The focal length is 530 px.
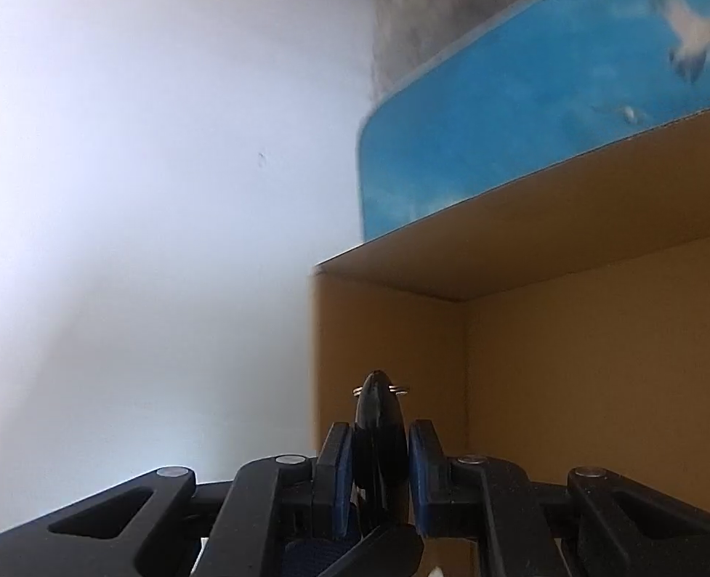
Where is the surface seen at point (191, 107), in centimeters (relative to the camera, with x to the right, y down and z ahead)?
(-28.4, -31.3, 87.5)

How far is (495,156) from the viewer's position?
334 millimetres

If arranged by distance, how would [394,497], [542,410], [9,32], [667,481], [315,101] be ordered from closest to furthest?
[394,497], [667,481], [542,410], [9,32], [315,101]

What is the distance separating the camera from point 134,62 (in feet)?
2.678

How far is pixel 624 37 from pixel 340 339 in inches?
9.31

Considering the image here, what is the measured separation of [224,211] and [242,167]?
0.090 meters

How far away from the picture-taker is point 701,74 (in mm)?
225

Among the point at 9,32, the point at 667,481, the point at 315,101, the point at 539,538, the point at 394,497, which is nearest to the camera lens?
the point at 539,538

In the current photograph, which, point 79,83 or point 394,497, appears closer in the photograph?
point 394,497

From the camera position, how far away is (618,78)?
0.874 feet

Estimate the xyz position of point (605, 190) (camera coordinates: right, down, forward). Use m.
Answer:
(0.095, -0.038, 0.189)

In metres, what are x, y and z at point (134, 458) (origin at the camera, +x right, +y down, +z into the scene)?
(-0.332, 0.250, 0.738)

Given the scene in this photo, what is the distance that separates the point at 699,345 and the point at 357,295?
0.175 metres

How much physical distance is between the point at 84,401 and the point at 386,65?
932 millimetres

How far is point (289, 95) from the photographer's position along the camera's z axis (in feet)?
3.313

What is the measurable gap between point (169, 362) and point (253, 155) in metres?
0.390

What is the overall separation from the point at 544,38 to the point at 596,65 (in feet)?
0.157

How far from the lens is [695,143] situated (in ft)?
0.497

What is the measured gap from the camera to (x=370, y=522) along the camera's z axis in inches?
4.86

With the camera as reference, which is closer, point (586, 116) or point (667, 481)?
point (667, 481)

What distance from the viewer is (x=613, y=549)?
63 mm

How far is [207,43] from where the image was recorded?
90.7cm
